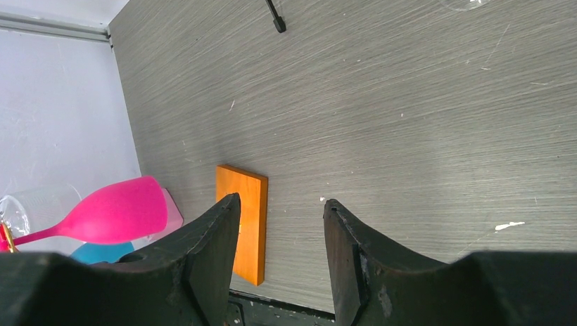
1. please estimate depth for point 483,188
Looks like 13.0 in.
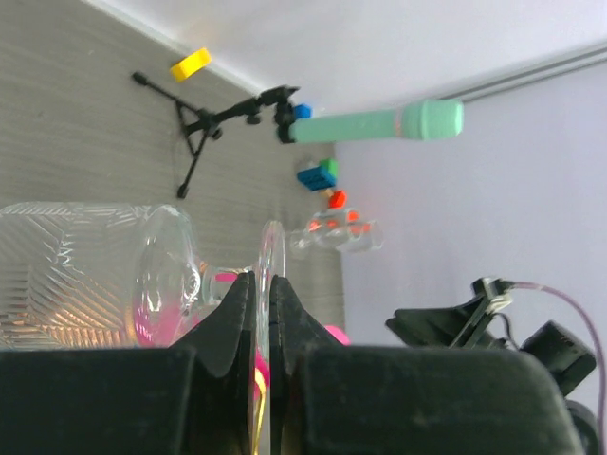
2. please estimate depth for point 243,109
Looks like 22.5 in.
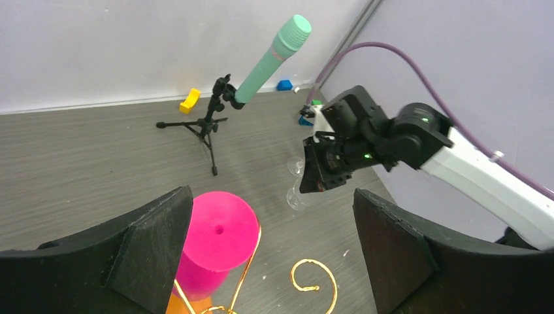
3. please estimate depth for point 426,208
Looks like 33.5 in.
